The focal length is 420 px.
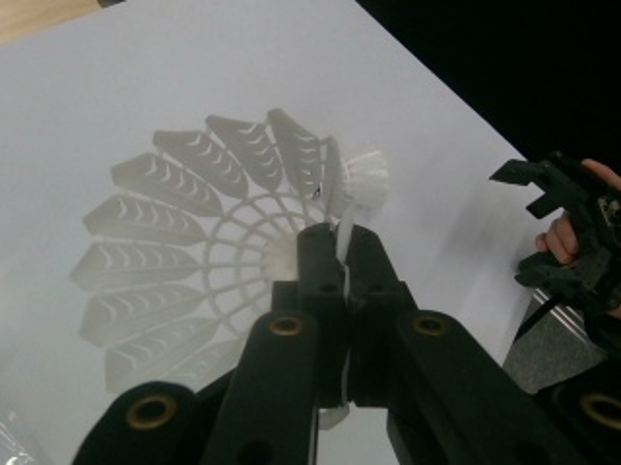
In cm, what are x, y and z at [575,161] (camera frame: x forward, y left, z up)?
(38.2, -23.5, 6.3)

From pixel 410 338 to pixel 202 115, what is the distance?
347mm

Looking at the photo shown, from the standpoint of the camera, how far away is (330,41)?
486mm

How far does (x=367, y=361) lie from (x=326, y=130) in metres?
0.369

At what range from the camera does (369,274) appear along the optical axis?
0.090 metres

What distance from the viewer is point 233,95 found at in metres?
0.397

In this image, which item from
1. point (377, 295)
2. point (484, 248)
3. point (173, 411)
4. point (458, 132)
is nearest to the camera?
point (173, 411)

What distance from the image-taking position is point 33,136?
0.303 metres

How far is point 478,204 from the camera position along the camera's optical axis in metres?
0.473

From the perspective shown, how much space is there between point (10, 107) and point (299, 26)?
12.03 inches

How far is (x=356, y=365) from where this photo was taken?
0.267 ft

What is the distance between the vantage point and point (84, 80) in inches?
13.32

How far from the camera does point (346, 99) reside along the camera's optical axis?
45.7 cm

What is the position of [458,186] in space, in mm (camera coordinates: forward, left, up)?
(473, -164, 50)

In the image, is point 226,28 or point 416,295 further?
point 226,28

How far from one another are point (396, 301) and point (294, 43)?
0.439 metres

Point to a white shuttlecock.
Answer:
[202,252]

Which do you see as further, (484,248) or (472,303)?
(484,248)
